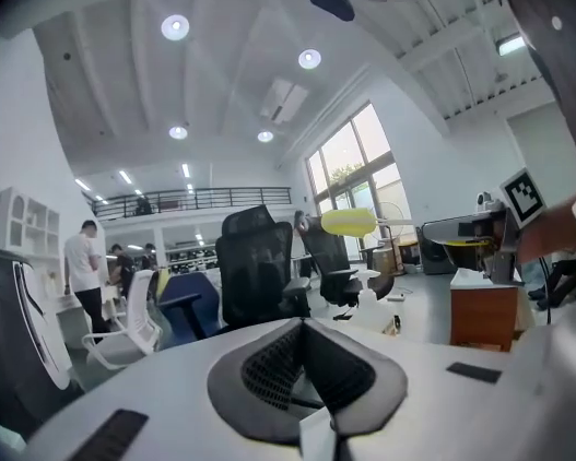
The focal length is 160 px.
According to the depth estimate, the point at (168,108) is 3.32 metres from the camera.
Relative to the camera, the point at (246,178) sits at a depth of 5.69 metres.
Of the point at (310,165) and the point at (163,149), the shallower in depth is the point at (163,149).
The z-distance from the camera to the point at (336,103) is 3.61 metres.
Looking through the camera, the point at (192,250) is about 4.41 metres away.
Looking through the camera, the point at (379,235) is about 3.75 metres away.
